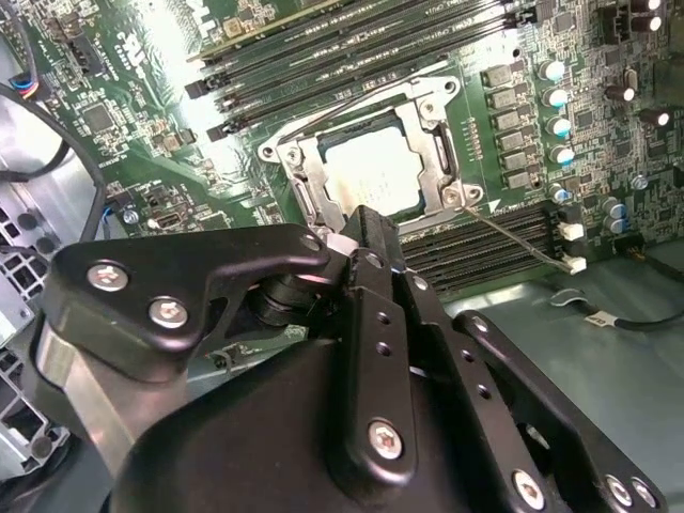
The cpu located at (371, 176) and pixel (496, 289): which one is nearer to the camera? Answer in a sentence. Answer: Looking at the cpu located at (371, 176) and pixel (496, 289), the camera sits closer to the cpu located at (371, 176).
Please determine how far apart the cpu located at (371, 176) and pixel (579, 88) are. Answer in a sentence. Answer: The distance of the cpu located at (371, 176) from pixel (579, 88) is about 10.8 centimetres.
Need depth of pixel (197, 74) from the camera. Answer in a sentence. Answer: The distance from the camera to pixel (197, 74) comes out to 20.2 centimetres.
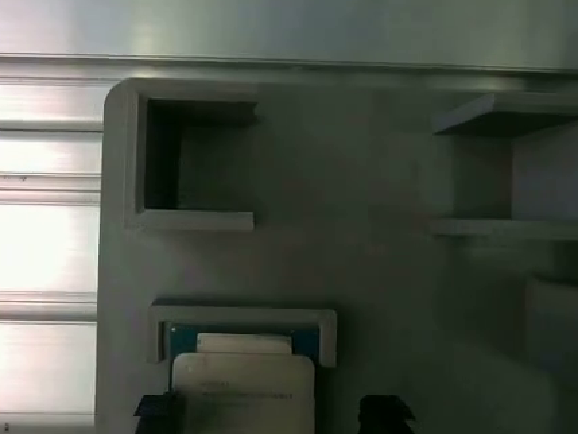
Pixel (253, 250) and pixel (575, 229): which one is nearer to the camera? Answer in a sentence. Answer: Looking at pixel (253, 250) and pixel (575, 229), the camera sits closer to pixel (575, 229).
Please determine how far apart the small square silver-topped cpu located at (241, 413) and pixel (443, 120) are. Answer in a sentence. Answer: The distance of the small square silver-topped cpu located at (241, 413) from pixel (443, 120) is about 10.9 centimetres.
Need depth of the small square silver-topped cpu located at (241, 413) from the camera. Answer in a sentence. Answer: The distance from the camera to the small square silver-topped cpu located at (241, 413) comes out to 15.8 centimetres.
